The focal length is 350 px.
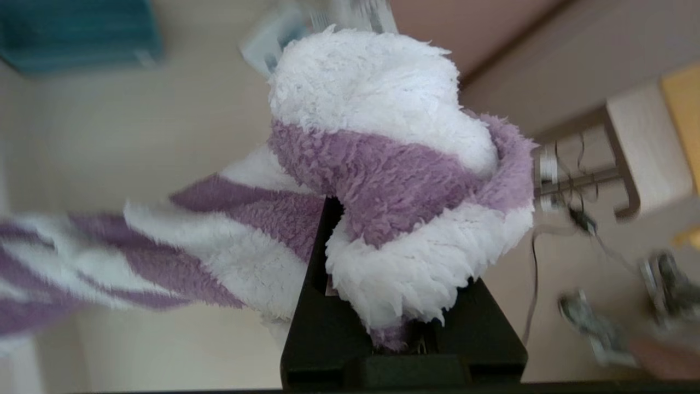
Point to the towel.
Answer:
(383,180)

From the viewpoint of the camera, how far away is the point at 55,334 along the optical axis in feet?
0.961
